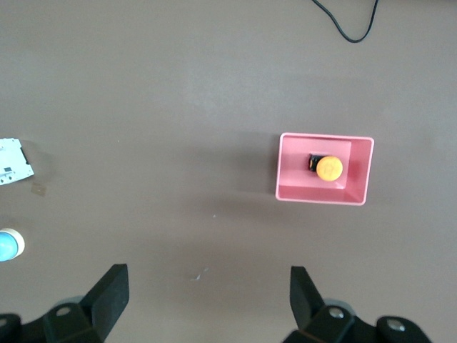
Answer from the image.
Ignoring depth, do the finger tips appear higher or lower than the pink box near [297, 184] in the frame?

lower

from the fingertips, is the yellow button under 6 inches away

no

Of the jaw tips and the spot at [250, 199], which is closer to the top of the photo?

the spot at [250, 199]

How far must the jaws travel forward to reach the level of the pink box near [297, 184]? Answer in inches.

14

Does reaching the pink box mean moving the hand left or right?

right

